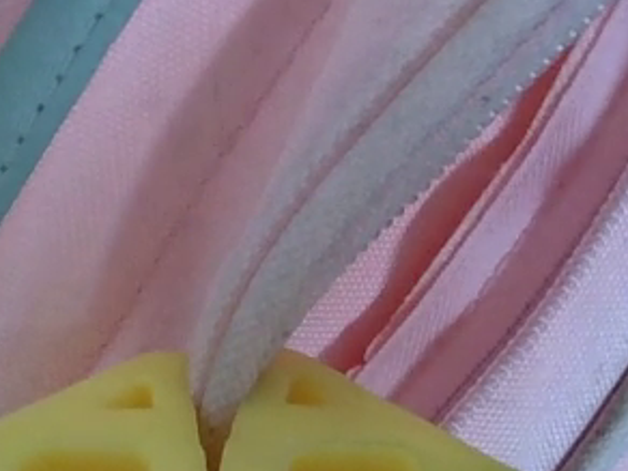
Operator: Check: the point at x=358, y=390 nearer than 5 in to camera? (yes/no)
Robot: yes
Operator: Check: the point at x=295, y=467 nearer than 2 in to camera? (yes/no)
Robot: no
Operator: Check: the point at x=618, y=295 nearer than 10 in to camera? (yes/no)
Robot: yes
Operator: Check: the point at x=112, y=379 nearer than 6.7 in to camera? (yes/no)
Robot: yes
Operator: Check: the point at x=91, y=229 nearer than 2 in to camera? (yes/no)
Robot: no
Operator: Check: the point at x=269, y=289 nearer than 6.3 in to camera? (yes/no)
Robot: yes
